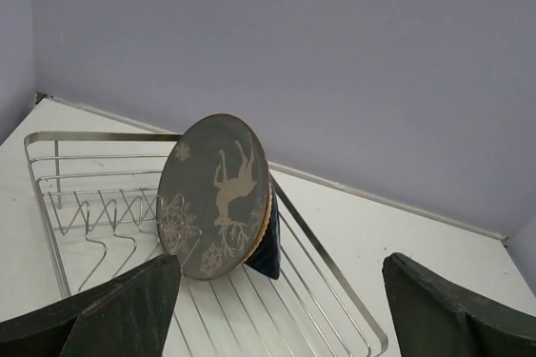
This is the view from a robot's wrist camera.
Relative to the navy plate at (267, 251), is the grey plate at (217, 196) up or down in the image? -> up
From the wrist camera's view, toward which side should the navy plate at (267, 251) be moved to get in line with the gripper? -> right
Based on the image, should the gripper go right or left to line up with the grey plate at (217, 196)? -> left
